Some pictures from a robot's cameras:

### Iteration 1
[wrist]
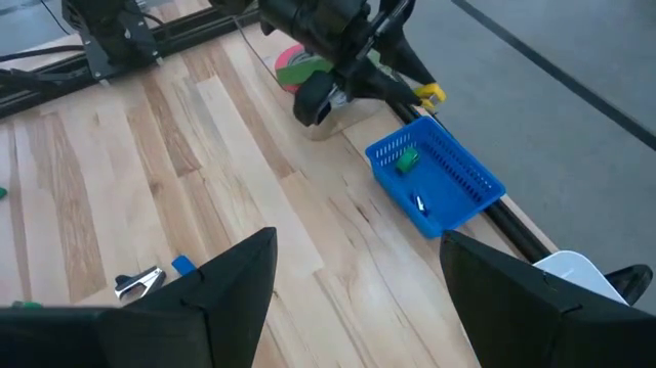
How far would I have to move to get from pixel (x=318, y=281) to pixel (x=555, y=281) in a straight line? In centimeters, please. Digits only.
37.4

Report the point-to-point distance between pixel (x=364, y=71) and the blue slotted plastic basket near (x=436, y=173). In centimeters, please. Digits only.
22.2

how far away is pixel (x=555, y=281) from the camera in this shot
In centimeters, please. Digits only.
6.9

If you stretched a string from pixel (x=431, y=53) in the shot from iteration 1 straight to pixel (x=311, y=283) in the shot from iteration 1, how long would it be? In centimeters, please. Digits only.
182.0

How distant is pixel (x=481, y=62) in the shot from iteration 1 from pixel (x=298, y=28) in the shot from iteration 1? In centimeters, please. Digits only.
181.8


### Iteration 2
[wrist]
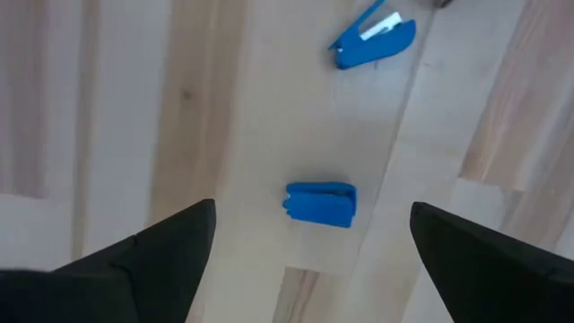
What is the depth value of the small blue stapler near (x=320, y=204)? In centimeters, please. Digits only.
15.5

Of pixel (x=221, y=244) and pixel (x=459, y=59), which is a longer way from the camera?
pixel (x=221, y=244)

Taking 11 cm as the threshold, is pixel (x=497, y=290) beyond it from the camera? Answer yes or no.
no

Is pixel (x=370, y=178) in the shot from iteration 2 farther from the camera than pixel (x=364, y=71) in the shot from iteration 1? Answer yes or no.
no

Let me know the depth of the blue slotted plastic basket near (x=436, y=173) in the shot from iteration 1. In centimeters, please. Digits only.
49.0


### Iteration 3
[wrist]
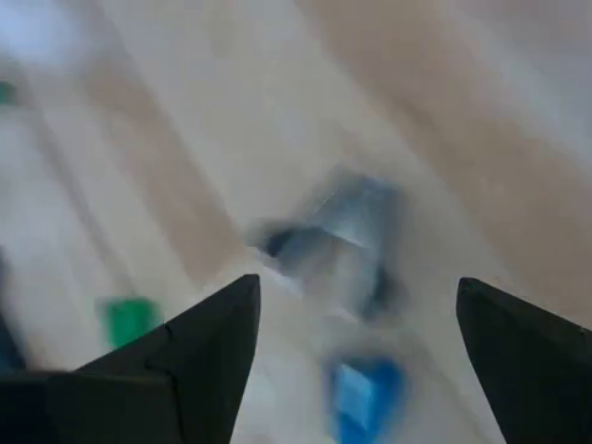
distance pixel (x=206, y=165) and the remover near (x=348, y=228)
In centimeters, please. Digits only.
8.7


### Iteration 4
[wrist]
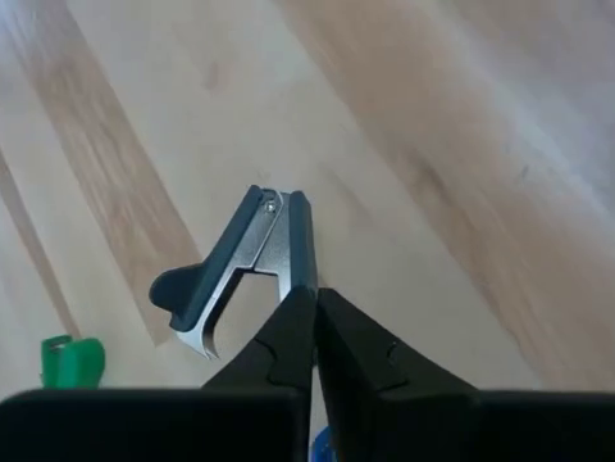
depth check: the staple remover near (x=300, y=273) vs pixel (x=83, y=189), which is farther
pixel (x=83, y=189)


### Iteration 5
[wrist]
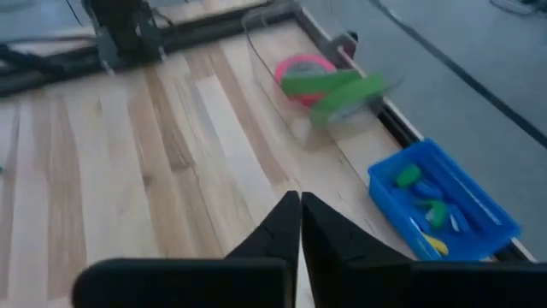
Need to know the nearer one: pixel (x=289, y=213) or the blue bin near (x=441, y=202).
pixel (x=289, y=213)

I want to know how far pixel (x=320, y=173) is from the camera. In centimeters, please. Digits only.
42.9

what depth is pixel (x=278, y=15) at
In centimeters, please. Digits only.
63.7

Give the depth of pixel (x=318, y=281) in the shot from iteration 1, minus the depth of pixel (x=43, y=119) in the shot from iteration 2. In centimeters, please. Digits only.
26.4

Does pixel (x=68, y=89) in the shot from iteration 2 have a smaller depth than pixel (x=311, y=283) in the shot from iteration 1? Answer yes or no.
yes

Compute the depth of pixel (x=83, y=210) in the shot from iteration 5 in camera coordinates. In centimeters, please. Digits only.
39.7

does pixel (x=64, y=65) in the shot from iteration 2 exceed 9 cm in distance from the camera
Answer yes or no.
yes

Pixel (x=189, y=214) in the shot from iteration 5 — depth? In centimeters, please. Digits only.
39.4

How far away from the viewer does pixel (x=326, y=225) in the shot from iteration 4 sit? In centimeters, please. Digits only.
16.1

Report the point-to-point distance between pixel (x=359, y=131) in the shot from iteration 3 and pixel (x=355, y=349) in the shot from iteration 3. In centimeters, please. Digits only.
8.9

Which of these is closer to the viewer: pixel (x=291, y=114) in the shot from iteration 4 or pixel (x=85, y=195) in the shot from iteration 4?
pixel (x=291, y=114) in the shot from iteration 4

